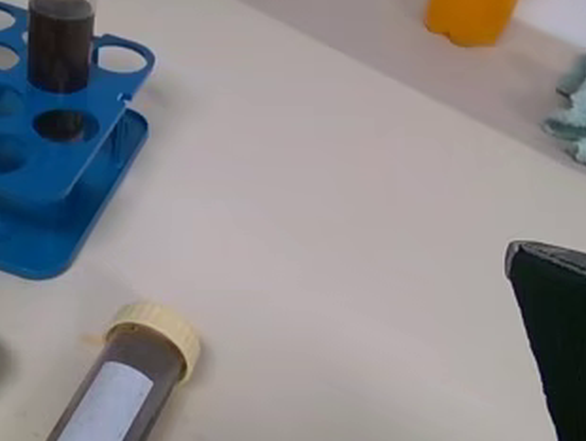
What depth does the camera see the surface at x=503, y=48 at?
~601 millimetres

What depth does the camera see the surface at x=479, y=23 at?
~576 millimetres

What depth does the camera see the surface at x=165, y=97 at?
~420 millimetres

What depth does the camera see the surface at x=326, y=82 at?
~490 millimetres

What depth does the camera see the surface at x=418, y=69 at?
~542 millimetres

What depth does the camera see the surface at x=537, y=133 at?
~514 millimetres

